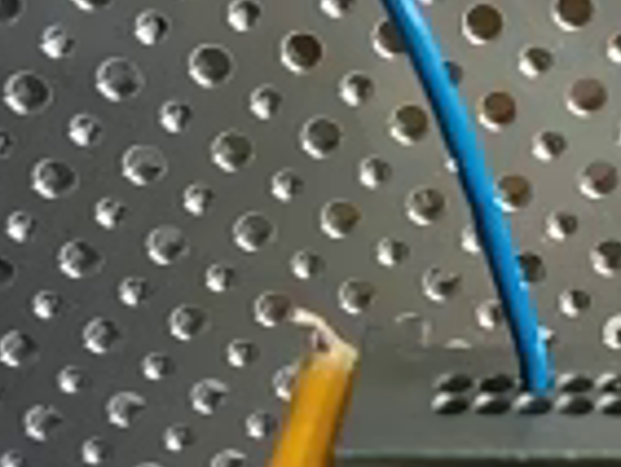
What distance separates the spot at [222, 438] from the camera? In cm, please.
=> Close to 33.5 cm.
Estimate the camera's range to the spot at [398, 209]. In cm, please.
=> It's about 30.6 cm away.
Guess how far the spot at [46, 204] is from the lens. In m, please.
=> The spot at [46, 204] sits about 0.316 m away.
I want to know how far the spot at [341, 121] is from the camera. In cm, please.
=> About 29.9 cm.
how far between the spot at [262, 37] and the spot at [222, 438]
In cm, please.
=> 10.2 cm
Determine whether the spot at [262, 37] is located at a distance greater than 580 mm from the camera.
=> no
